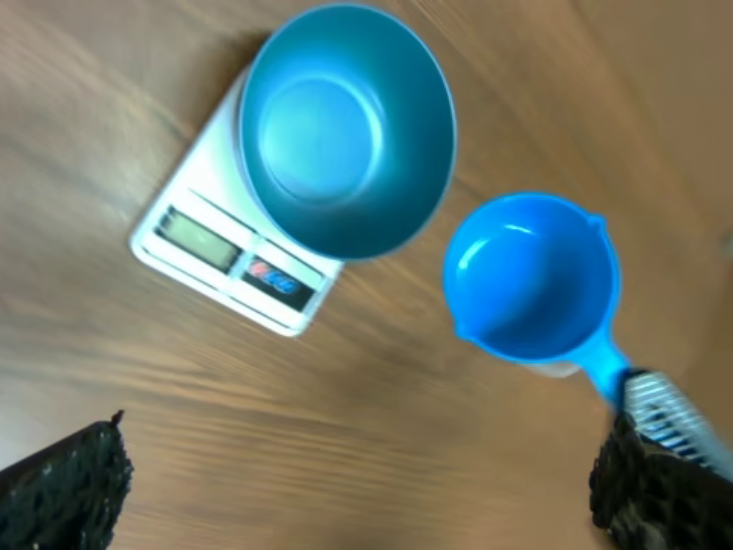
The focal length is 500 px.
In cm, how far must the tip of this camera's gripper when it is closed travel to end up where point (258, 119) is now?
31.2

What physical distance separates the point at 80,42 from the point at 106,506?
0.339m

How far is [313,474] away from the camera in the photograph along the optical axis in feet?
1.586

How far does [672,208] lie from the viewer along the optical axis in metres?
0.759

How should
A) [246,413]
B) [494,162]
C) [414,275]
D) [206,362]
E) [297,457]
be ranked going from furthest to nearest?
[494,162]
[414,275]
[297,457]
[246,413]
[206,362]

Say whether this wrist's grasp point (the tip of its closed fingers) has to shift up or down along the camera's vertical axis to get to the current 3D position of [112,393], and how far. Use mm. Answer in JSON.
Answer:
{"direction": "down", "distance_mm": 55}

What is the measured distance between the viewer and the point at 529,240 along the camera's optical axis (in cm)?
27.8

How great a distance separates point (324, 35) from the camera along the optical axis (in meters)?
0.343

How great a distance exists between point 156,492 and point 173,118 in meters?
0.297

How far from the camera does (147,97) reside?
1.161 feet

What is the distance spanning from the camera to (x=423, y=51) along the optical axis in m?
0.347

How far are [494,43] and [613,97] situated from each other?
0.222m

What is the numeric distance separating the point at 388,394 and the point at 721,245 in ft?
2.380

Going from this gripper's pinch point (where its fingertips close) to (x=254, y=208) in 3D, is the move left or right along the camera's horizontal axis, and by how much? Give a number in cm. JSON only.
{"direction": "left", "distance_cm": 8.7}

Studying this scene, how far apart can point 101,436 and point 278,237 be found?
318 mm

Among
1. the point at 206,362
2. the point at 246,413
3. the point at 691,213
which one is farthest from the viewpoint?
the point at 691,213

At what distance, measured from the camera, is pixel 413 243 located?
1.646 feet

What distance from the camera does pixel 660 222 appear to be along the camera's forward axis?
2.449 feet

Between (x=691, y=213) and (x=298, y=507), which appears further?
(x=691, y=213)

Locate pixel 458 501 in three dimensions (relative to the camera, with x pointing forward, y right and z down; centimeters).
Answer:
(60.3, 11.3, 27.7)

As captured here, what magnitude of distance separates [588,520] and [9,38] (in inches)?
35.97

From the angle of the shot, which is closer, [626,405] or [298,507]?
[626,405]

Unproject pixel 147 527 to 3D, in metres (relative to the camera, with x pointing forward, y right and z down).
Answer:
(0.404, -0.179, 0.207)

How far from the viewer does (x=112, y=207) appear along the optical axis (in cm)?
35.3

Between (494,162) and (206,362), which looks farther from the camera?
(494,162)

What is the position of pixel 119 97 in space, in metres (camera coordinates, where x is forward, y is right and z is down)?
(0.345, -0.172, -0.124)

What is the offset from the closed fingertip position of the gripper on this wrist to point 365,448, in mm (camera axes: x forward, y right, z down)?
(417, -1, 145)
